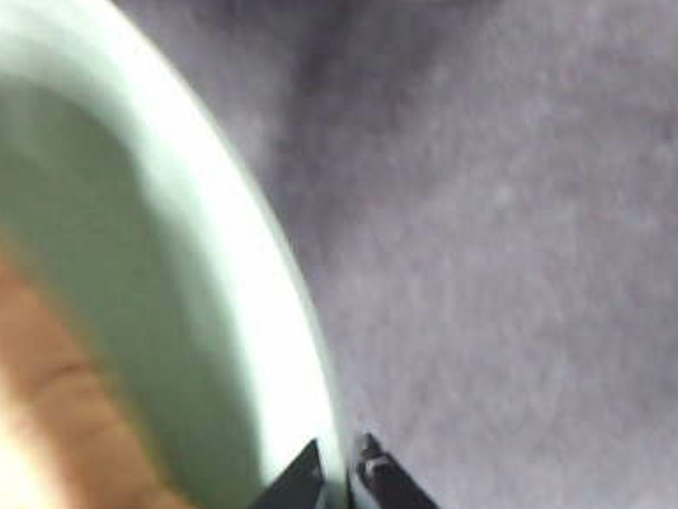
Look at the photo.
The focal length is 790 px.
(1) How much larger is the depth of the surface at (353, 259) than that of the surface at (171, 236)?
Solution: by 144mm
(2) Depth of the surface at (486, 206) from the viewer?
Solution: 286mm or so.
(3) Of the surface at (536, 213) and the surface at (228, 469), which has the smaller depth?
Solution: The surface at (228, 469), it seems.
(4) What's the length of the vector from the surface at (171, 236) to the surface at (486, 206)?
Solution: 153mm
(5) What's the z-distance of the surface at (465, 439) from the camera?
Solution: Close to 275mm.
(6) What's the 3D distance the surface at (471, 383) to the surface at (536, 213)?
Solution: Roughly 64mm.
